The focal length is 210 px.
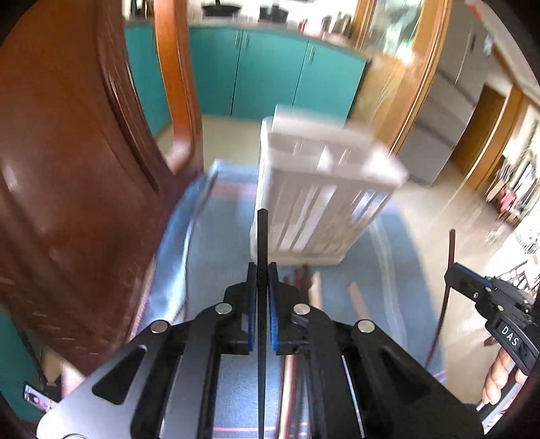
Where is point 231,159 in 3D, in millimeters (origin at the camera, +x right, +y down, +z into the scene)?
(-174, -347, 1196)

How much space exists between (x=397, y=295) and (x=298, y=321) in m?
0.282

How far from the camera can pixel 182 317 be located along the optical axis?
20.1cm

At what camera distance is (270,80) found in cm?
122.6

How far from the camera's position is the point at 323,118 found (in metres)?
1.424

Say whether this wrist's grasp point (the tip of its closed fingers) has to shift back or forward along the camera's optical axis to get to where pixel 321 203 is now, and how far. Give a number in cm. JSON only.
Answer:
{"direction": "forward", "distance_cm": 7.3}

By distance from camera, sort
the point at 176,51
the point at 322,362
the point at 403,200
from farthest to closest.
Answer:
the point at 403,200 > the point at 176,51 > the point at 322,362

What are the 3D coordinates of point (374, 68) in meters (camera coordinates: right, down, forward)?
(0.784, -1.033, 0.988)

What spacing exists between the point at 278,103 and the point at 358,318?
4.896 ft

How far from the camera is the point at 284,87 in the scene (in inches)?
49.57

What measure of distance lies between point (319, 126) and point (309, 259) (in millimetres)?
179

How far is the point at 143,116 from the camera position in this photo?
142 mm

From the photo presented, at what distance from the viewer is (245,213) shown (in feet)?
1.058

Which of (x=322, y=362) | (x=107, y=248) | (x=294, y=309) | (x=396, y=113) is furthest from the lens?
(x=396, y=113)

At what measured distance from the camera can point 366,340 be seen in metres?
0.059

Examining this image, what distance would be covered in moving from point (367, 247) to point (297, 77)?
1.361 metres

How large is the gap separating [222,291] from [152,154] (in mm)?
172

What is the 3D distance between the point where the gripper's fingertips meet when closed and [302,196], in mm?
94

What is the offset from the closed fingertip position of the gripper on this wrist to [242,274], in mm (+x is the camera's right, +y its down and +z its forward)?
(-24, 37, 128)

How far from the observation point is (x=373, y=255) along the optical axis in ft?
0.990

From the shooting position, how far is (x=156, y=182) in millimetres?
184

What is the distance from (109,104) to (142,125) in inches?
1.64

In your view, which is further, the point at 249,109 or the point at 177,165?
the point at 249,109

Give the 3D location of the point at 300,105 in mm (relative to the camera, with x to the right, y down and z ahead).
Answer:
(291, -833, 1364)

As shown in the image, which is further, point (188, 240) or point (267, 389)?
point (188, 240)

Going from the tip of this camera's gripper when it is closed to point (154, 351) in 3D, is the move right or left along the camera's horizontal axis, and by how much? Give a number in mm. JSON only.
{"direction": "left", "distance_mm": 36}

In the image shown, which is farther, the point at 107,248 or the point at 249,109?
the point at 249,109
